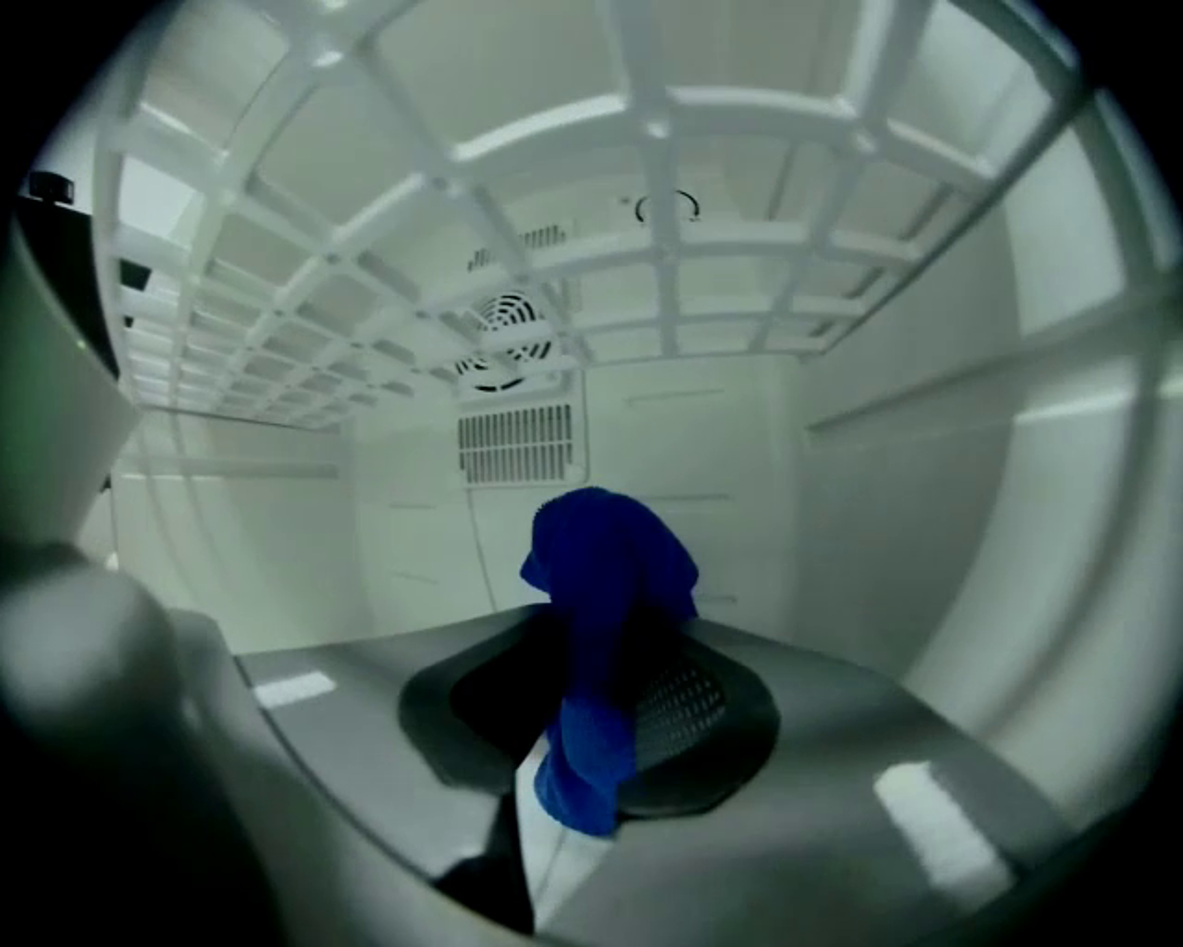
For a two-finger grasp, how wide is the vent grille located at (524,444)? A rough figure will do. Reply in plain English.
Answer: Around 49 millimeters across.
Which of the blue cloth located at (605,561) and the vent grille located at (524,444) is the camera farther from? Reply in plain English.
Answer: That would be the vent grille.
